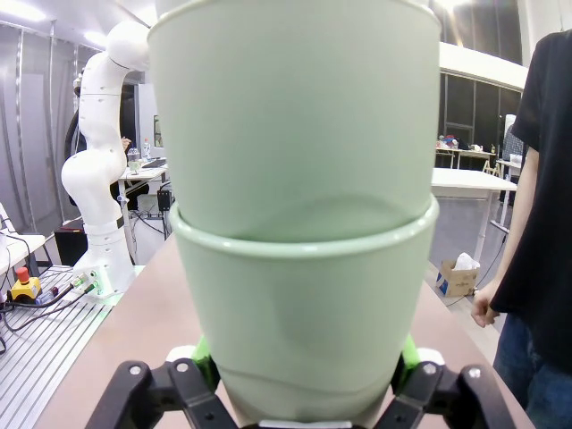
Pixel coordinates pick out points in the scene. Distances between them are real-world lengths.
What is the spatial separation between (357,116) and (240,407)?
9.8 centimetres

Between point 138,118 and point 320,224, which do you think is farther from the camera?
point 138,118

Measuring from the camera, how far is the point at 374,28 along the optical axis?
0.050 metres

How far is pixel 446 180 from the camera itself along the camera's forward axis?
1.789m

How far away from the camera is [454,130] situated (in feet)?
18.073

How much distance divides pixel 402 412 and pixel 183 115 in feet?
0.306

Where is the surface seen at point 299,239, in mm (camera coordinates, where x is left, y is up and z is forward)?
(-3, -3, 65)

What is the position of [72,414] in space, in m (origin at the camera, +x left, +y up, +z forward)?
(0.262, -0.230, 0.284)

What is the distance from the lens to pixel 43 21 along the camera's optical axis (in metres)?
2.571

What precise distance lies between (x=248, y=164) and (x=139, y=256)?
2648 mm

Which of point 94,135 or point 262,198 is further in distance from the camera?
point 94,135

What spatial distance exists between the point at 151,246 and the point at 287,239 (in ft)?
8.386

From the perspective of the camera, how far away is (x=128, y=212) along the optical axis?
2.403 meters

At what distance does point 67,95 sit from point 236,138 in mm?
5105

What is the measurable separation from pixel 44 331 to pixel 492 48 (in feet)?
22.905

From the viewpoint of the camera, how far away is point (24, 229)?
2996 mm

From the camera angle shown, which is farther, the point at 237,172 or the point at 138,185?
the point at 138,185

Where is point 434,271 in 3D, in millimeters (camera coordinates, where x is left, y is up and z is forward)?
(-1316, -395, 2616)

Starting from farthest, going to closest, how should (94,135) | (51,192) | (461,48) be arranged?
(461,48) > (51,192) > (94,135)

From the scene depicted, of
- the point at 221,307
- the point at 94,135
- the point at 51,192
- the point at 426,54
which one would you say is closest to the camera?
the point at 426,54

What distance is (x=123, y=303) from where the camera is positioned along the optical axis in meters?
0.537

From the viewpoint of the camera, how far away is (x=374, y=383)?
8.9 cm

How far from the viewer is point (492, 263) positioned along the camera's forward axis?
2.744 metres
